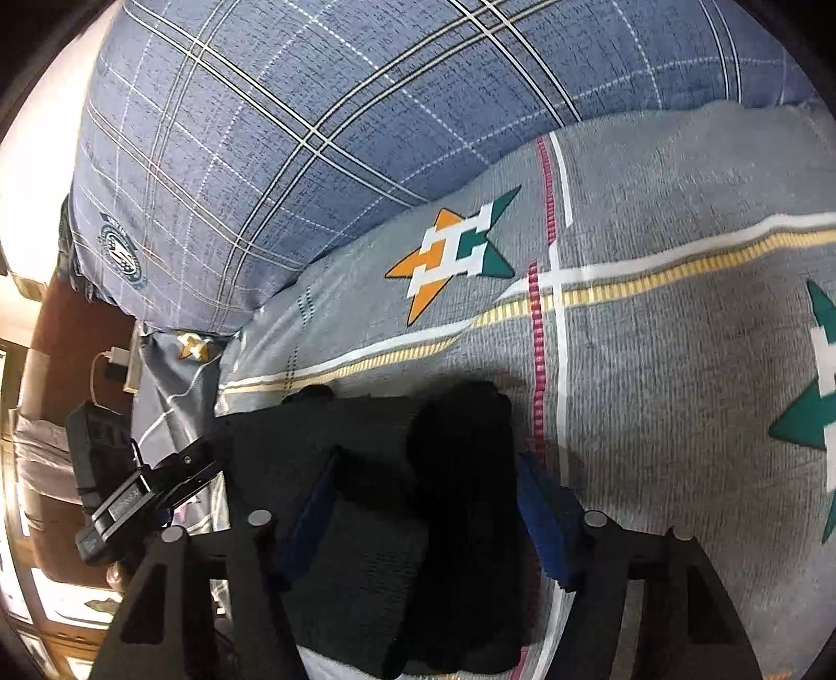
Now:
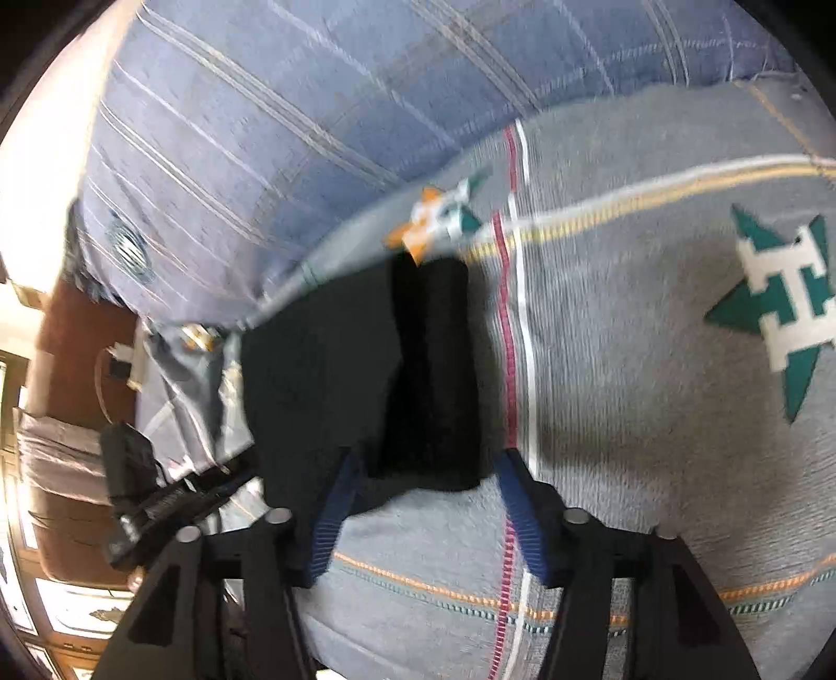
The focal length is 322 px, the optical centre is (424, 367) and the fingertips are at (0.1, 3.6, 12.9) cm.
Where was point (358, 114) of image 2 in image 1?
[362, 114]
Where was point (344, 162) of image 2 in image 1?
[344, 171]
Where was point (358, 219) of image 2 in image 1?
[361, 238]
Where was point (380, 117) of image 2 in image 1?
[387, 118]
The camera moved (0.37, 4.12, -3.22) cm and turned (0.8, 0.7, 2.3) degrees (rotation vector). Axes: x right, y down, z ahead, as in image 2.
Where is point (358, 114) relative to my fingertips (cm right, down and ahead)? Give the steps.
Same point in image 1: (362, 114)
Lens distortion: too large to triangulate
Estimated depth ≈ 20.6 cm
Right of the camera ≈ -5.6 cm
Down from the camera ≈ -21.4 cm
From the fingertips = (right, down, depth) − fingertips = (-5.6, -21.4, 20.6) − (0.1, 3.6, 12.9) = (-5.7, -25.0, 7.7) cm
Between the fingers? no
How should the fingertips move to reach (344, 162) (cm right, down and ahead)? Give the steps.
Same point in image 1: (344, 171)
Lens distortion: too large to triangulate
Estimated depth ≈ 25.1 cm
Right of the camera ≈ -7.6 cm
Down from the camera ≈ -19.2 cm
From the fingertips = (right, down, depth) − fingertips = (-7.6, -19.2, 25.1) − (0.1, 3.6, 12.9) = (-7.7, -22.8, 12.2) cm
Between the fingers? no
